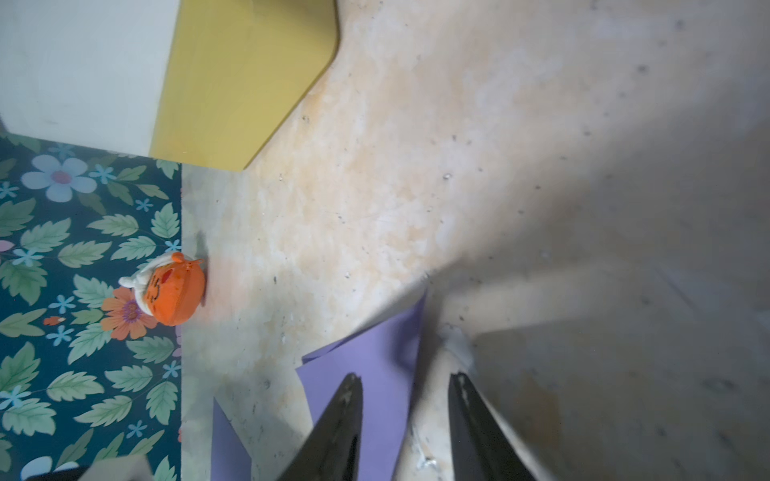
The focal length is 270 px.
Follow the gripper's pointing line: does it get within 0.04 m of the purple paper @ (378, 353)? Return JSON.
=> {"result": true}
